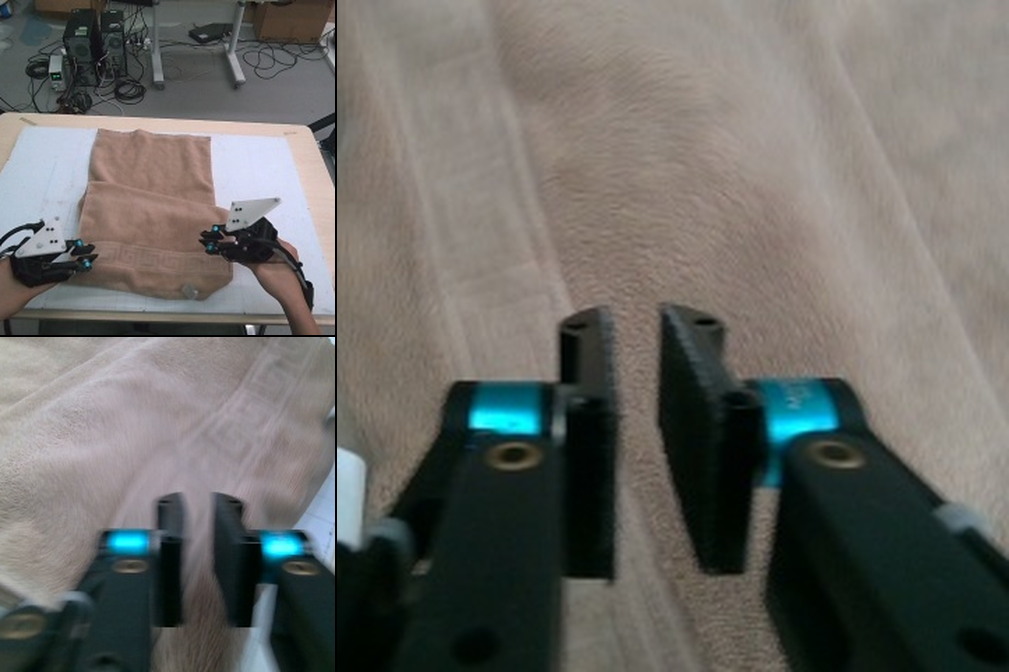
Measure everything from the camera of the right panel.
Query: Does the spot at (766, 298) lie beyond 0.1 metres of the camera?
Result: yes
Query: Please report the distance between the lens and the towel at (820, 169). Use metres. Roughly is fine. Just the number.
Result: 0.30
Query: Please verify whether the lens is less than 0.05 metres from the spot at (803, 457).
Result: no
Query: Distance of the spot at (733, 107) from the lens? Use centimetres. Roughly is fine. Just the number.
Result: 31
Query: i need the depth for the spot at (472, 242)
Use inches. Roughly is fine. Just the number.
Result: 10
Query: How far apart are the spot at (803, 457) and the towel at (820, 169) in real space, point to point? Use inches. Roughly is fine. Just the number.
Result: 10
